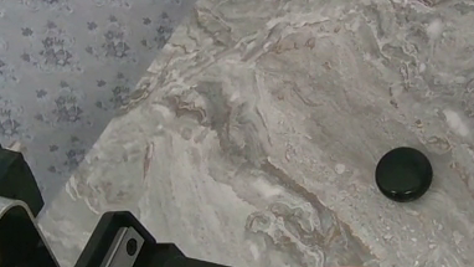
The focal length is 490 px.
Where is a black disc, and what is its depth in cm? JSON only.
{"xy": [403, 174], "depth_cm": 41.2}
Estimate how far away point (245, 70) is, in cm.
59.2
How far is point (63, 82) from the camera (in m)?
0.665
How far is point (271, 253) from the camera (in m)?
0.459
